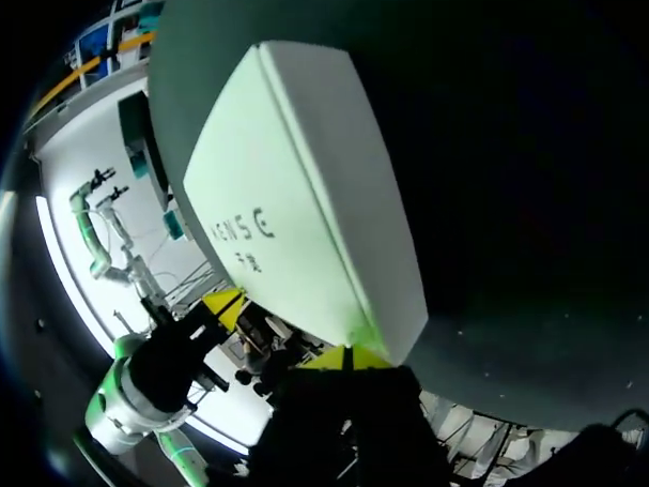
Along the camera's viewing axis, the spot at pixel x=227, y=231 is 5.9in out.
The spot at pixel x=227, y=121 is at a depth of 3.0in.
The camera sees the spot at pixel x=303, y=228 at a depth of 3.1in.
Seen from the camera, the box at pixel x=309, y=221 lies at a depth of 2.9in.
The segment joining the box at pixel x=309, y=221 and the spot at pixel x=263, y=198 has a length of 1.0in.
